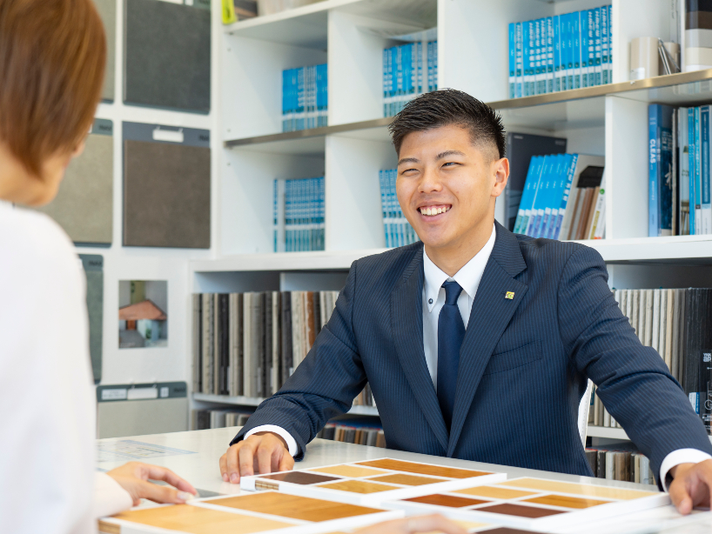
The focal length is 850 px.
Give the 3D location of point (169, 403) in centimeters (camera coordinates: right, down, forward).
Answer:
(-75, 55, 341)

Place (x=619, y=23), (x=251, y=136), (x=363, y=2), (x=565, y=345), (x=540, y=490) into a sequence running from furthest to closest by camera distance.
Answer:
(x=251, y=136) > (x=363, y=2) > (x=619, y=23) > (x=565, y=345) > (x=540, y=490)

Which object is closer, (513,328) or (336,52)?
(513,328)

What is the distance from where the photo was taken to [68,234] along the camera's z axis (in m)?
3.06

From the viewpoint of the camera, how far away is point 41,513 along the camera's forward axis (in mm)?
597

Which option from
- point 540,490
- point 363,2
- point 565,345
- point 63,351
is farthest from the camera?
point 363,2

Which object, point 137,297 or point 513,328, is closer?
point 513,328

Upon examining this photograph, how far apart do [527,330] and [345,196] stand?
158 centimetres

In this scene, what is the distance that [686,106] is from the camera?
2501mm

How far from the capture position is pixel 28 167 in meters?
0.68

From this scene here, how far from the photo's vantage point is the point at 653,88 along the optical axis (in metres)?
2.29

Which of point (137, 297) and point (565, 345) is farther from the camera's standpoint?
point (137, 297)

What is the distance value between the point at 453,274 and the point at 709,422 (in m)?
0.88

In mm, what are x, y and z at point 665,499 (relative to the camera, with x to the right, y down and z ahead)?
(422, 318, 1159)

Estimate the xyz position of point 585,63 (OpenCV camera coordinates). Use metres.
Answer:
(0.70, -0.62, 2.59)

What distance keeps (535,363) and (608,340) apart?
17 cm

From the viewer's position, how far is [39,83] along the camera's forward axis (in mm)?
660

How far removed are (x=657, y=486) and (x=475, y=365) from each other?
0.48 metres

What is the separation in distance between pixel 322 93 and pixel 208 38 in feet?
1.79

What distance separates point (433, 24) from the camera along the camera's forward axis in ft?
10.4

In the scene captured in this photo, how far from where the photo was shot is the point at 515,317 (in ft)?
5.66

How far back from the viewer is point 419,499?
3.67 ft

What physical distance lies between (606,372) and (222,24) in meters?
2.54
